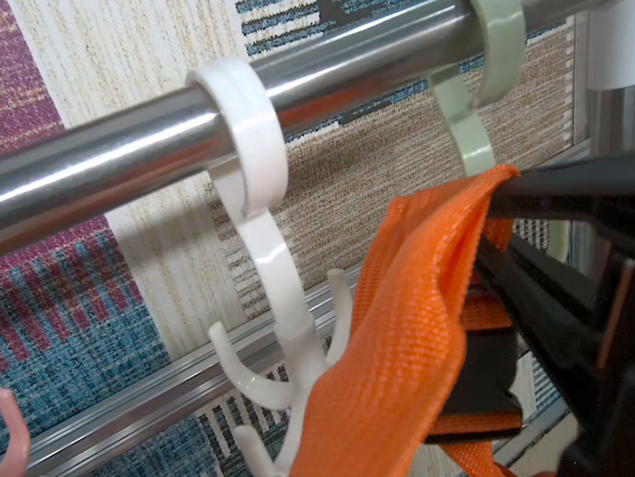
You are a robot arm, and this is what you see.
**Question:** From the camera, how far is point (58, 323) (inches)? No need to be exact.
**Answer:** It's 12 in away.

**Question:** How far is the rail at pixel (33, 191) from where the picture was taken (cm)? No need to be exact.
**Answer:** Roughly 10 cm from the viewpoint.

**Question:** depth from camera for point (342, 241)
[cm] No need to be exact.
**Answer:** The camera is 42 cm from point (342, 241).

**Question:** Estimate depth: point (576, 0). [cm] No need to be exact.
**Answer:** It's about 17 cm away.

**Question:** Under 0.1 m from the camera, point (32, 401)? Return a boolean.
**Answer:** false

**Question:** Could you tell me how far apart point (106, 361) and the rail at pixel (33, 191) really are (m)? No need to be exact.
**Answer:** Somewhere around 0.27 m.

